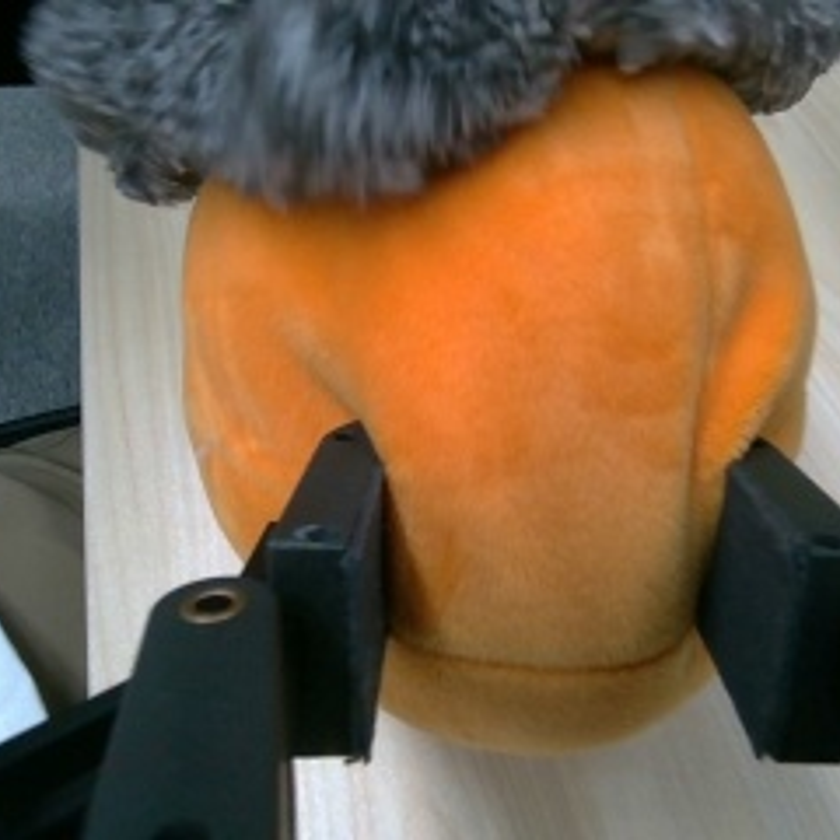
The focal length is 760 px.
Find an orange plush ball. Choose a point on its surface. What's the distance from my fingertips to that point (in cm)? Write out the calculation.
Where the fingertips would meet: pixel (525, 463), depth ≈ 11.2 cm
Orange plush ball: pixel (512, 390), depth ≈ 7.8 cm
Ahead = object depth - fingertip depth = 7.8 - 11.2 = -3.4 cm
Right of the fingertips ≈ -0.4 cm
Down from the fingertips ≈ -1.0 cm
Distance = √(ahead² + right² + down²) = √((-3.4)² + (-0.4)² + (-1.0)²) = 3.6 cm
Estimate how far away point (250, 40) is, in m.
0.09
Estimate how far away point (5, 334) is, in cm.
114.2
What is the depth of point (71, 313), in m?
1.16
